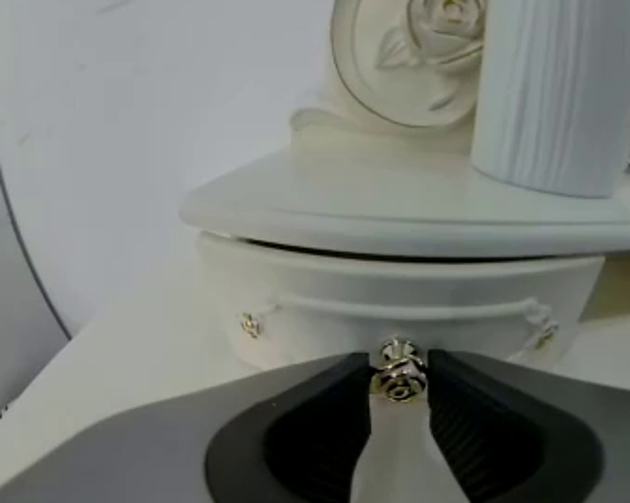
The estimated depth of pixel (467, 335) from the camera is 0.10 m.
The z-distance from the camera to pixel (419, 201) is 0.10 m.
The camera depth at the curved white drawer seen at (405, 295) is 0.10 m.
The distance separating the curved white drawer seen at (405, 295) and pixel (233, 6) is roughly 0.26 m.
In the comparison between pixel (233, 6) and pixel (458, 83), the closer to the camera is pixel (458, 83).
distance from pixel (419, 201) to pixel (458, 83) is roughly 0.12 m
From where the picture was taken, pixel (289, 62) is about 0.20 m away.
